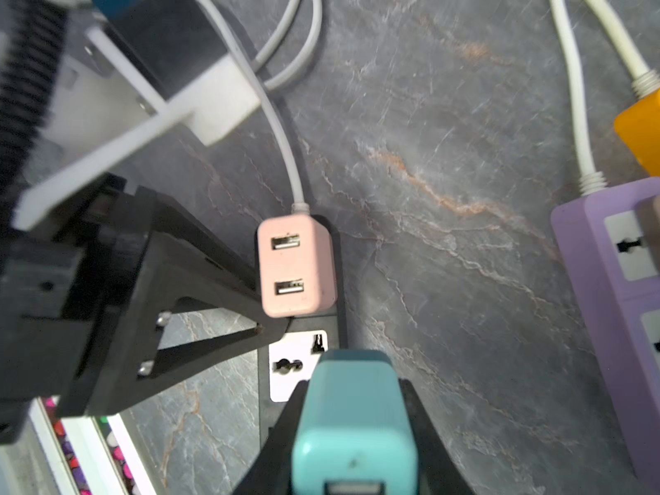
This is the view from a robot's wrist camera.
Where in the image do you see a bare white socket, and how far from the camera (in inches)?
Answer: (x=294, y=368), 6.3 inches
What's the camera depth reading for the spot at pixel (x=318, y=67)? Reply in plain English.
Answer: Roughly 8.5 inches.
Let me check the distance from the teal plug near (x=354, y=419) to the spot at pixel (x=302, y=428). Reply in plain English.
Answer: Approximately 0.4 inches.
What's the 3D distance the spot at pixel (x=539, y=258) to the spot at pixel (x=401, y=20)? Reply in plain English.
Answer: It comes to 7.6 inches.
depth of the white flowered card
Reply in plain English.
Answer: I can't see the white flowered card here.
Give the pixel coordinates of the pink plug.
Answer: (x=296, y=271)
